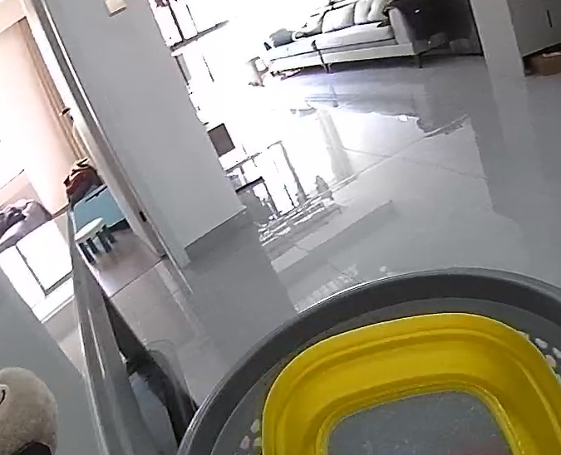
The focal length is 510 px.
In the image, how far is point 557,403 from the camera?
9.5 centimetres

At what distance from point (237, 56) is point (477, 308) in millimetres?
6915

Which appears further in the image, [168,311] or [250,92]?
[250,92]

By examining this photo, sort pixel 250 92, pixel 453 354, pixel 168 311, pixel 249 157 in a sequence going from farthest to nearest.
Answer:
pixel 250 92 → pixel 249 157 → pixel 168 311 → pixel 453 354

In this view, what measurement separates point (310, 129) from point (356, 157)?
1.040m

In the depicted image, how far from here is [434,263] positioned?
5.393 ft

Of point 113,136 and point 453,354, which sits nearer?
point 453,354

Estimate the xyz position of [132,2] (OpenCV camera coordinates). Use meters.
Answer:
(-0.740, -1.057, 2.158)

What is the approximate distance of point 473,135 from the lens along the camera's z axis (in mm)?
2496

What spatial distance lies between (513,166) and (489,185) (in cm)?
17.7

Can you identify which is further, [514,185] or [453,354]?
[514,185]

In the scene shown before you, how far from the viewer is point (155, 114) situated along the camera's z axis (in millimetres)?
2350

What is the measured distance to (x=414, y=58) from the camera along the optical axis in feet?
15.189

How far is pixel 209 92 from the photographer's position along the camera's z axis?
6527mm

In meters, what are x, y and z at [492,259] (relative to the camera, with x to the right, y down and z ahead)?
(0.667, 0.091, 1.520)

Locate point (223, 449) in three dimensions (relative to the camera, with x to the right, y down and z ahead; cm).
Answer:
(-4.2, 13.8, 30.6)

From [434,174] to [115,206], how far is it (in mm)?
2363

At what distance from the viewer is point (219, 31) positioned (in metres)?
6.572

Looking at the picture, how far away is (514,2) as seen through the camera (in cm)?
296.8

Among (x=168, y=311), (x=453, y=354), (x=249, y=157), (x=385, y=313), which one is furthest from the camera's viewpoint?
(x=249, y=157)

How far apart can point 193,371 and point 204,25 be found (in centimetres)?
579.1

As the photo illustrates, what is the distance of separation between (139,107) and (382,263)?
136.3cm

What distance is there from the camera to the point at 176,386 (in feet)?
2.934
